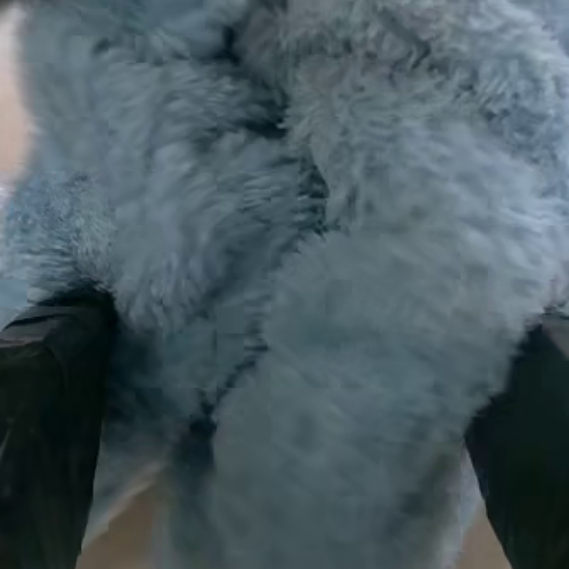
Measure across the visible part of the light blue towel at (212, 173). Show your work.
Physical size ~ 7.4 cm
Edge pixels: (27, 20), (487, 400)
Size in the image = sqrt((487 - 27)**2 + (400 - 20)**2) = 597 px
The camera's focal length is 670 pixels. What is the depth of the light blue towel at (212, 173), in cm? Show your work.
Depth = focal length * physical size / size in the image = 670 * 7.4 / 597 = 8.3 cm
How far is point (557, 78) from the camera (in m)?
0.08
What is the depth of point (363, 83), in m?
0.08
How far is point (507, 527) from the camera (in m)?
0.07
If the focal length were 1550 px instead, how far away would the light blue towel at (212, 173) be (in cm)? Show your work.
Depth = focal length * physical size / size in the image = 1550 * 7.4 / 597 = 19.2 cm
